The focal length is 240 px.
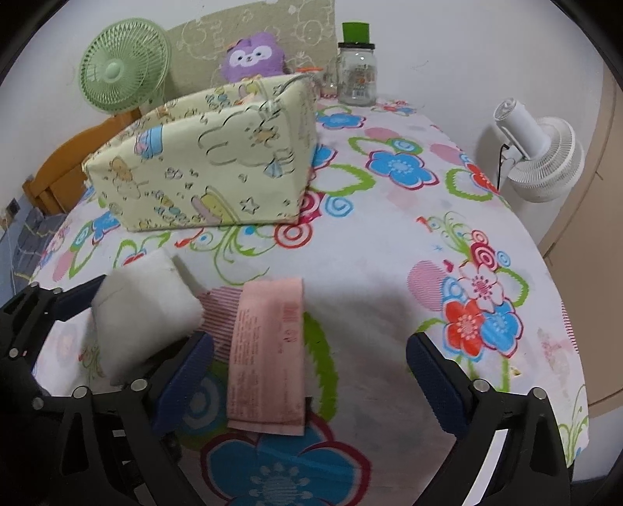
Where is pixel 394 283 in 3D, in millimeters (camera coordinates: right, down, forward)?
(54, 11, 147)

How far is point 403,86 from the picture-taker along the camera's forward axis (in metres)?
0.443

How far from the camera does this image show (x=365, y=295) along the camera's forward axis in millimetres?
144

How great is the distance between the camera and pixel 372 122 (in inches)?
12.82

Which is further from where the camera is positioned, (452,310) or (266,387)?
(452,310)

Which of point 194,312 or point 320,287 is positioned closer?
point 194,312

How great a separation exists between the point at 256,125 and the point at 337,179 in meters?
0.119

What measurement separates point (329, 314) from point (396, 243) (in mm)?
74

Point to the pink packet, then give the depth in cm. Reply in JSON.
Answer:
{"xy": [269, 354], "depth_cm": 11.7}

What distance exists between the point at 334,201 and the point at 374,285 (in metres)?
0.089

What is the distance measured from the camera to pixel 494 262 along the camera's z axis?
0.149 meters

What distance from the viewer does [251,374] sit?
11.1cm

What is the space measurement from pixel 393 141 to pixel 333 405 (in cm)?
31.0

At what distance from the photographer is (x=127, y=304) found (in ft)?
0.359

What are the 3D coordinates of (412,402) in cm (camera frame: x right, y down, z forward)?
(5.3, 7.1, 10.2)

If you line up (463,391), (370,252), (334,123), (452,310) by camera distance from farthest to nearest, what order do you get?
(334,123)
(370,252)
(452,310)
(463,391)

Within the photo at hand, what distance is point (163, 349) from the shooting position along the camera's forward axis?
11.0 cm

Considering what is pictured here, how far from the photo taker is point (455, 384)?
0.066 metres
